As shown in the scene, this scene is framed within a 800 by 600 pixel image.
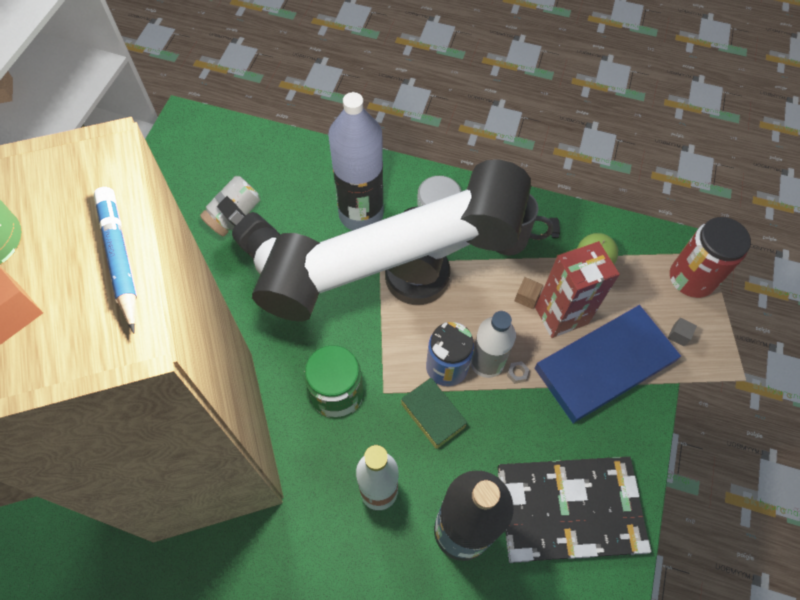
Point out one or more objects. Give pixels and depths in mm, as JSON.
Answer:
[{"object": "bottle", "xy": [357, 164], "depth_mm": 1123}, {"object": "jar", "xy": [238, 197], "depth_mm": 1198}]

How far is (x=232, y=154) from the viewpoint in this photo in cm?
138.8

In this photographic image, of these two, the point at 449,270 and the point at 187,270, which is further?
the point at 449,270

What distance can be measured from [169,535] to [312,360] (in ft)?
1.132

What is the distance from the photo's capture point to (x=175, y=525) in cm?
100.3

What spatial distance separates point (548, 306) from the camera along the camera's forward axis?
1175 millimetres

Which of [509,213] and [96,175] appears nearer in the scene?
[96,175]

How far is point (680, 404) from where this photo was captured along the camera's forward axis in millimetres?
1935

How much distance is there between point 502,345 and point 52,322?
0.672 m

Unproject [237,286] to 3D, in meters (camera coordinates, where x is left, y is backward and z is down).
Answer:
(0.299, -1.255, -0.025)

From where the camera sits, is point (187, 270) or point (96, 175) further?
point (187, 270)

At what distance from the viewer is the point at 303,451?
112.2cm

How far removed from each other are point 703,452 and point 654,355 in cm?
87.3

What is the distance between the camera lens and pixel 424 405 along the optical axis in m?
1.125

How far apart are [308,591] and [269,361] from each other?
380 millimetres

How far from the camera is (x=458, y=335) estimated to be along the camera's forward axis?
1.084 meters

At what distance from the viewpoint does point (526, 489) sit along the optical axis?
3.548 ft

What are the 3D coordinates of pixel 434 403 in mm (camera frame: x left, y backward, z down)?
(-57, -1126, 171)
